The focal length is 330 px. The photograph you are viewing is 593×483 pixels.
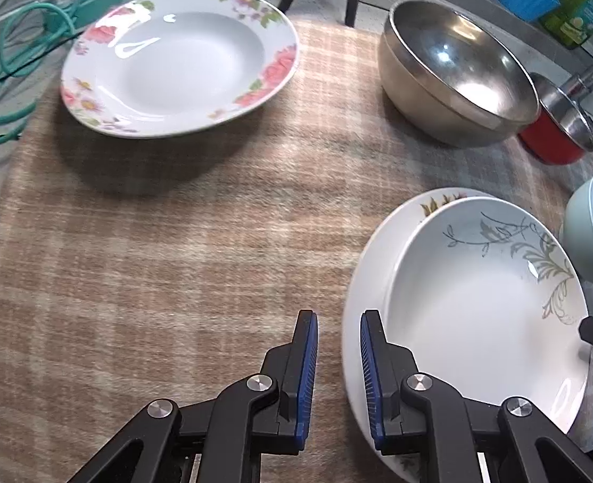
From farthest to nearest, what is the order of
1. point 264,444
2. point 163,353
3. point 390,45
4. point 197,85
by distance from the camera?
point 197,85
point 390,45
point 163,353
point 264,444

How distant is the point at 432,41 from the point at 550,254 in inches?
8.14

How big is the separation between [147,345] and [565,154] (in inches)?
15.24

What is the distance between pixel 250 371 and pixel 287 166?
12.6 centimetres

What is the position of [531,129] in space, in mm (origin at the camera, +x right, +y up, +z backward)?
(233, 113, -252)

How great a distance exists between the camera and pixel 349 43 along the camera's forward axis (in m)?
0.274

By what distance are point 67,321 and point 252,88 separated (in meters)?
0.186

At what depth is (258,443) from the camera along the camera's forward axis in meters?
0.068

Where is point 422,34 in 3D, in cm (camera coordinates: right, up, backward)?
(10.4, 18.0, -22.8)

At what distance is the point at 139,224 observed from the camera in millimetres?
180

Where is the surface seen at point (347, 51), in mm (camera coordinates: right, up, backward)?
(44, 178, -269)

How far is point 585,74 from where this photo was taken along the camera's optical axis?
26.1cm

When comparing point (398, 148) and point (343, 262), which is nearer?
point (343, 262)

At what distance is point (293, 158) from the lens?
209 millimetres

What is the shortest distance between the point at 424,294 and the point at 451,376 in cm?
5.5

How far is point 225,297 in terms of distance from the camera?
17.7cm

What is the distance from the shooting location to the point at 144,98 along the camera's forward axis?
0.670 feet

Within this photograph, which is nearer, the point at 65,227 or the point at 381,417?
the point at 381,417

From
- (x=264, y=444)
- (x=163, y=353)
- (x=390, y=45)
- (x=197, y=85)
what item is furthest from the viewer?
(x=197, y=85)

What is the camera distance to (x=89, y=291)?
16.2 centimetres

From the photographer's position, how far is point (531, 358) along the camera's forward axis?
6.92 inches

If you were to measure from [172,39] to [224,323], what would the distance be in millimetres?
228
